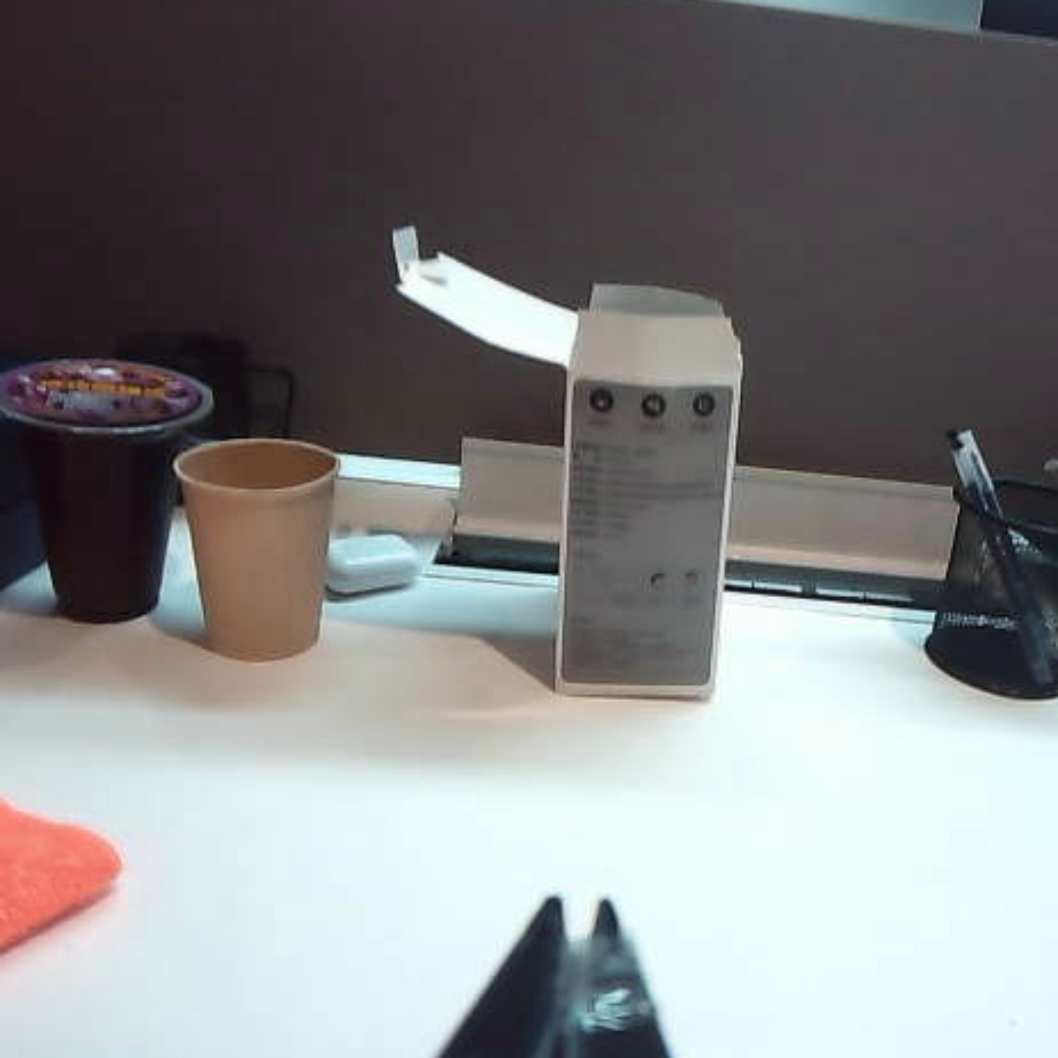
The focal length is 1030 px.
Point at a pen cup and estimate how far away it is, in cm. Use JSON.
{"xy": [1020, 586], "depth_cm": 55.3}
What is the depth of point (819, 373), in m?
0.720
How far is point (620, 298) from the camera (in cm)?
54.7
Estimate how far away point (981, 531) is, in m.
0.565
